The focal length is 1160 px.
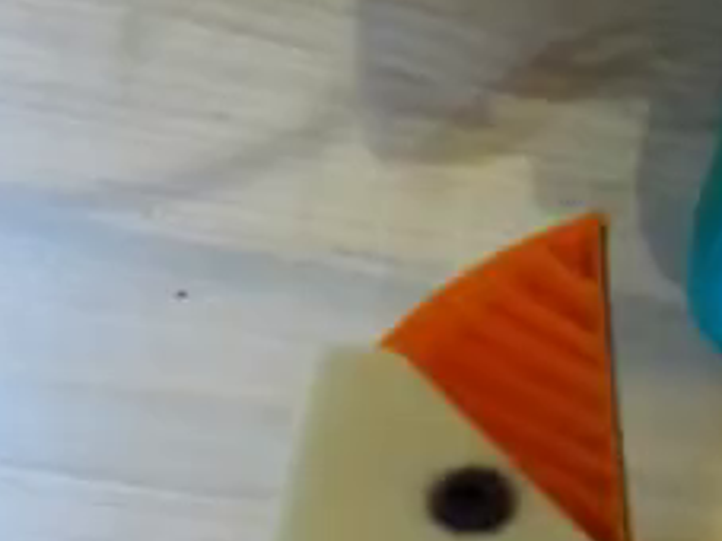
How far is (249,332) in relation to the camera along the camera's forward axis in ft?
0.885

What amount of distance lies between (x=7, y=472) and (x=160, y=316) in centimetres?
7.2

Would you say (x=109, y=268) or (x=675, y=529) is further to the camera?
(x=675, y=529)

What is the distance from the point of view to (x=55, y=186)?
0.246m

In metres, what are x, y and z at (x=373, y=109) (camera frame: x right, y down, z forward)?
(0.003, -0.031, 0.225)

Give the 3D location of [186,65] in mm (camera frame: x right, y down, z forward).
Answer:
(-31, -38, 223)

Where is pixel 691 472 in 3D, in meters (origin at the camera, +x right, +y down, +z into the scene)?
(0.084, 0.052, 0.290)

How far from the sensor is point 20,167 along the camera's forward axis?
0.801 ft

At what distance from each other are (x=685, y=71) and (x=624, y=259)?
0.048 metres

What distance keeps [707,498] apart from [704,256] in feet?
0.348

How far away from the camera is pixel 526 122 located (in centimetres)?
22.3

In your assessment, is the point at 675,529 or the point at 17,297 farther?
the point at 675,529

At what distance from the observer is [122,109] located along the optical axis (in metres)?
0.231

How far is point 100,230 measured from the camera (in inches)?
9.97

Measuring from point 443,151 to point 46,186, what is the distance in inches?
3.13

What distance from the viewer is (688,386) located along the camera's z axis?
26.8cm

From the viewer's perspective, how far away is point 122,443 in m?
0.300

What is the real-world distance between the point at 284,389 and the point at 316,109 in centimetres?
8.2

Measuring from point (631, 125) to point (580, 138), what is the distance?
0.034 ft

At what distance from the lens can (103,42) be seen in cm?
22.2
